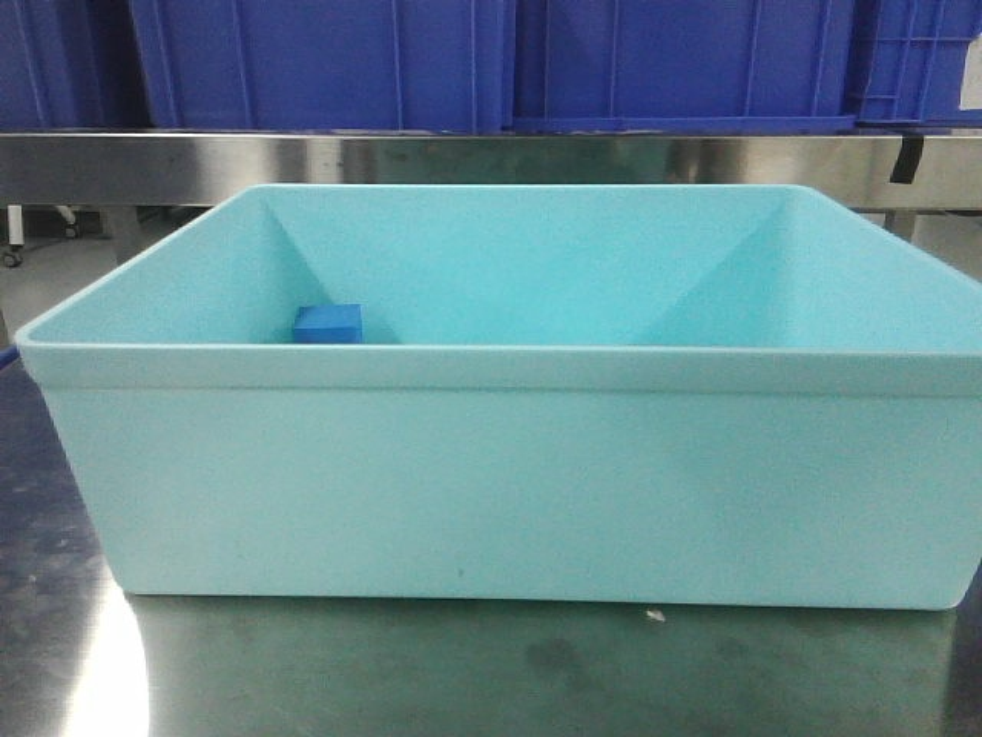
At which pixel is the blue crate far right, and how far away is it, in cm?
(912, 62), 76.3 cm
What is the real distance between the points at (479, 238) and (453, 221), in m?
0.018
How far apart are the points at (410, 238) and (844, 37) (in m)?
0.601
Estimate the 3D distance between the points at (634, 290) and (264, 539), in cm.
27.4
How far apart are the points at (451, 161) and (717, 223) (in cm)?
25.8
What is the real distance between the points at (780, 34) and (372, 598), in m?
0.714
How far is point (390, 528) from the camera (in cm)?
25.1
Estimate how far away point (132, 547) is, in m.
0.257
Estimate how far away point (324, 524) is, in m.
0.252
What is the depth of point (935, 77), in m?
0.770
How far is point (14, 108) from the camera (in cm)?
67.9
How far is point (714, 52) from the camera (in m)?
0.755
